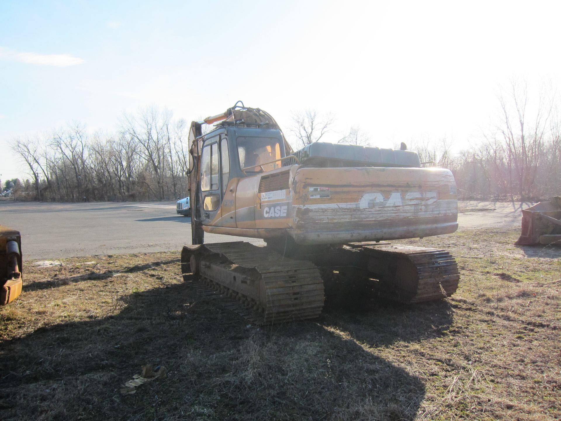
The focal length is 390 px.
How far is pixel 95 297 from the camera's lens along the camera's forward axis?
6.14 m

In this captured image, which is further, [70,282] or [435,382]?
[70,282]

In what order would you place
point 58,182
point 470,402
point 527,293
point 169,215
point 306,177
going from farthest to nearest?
point 58,182
point 169,215
point 527,293
point 306,177
point 470,402

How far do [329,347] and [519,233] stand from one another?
11.2m

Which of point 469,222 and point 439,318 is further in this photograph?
point 469,222

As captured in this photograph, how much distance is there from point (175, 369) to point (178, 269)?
5293 millimetres

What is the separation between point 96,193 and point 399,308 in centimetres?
6396

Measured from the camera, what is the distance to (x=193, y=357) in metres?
3.65

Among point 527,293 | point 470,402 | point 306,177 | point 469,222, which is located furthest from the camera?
point 469,222

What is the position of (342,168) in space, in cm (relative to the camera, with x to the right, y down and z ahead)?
(70, -47, 440)

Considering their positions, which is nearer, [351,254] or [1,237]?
[1,237]

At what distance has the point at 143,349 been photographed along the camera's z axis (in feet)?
13.2

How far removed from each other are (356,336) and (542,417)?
1.92 metres

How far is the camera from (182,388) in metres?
3.08

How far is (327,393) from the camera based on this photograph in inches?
118

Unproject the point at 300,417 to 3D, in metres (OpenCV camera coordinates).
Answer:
(0.14, 1.42, 2.71)

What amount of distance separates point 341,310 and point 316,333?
1131mm

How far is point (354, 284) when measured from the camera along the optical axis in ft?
22.1

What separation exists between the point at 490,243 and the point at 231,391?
9925 mm

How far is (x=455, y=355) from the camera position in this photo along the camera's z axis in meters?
3.75

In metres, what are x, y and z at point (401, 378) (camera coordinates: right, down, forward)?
(1.00, 1.40, 3.26)

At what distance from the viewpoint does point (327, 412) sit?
2740mm

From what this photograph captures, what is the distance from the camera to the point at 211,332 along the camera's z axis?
14.9ft
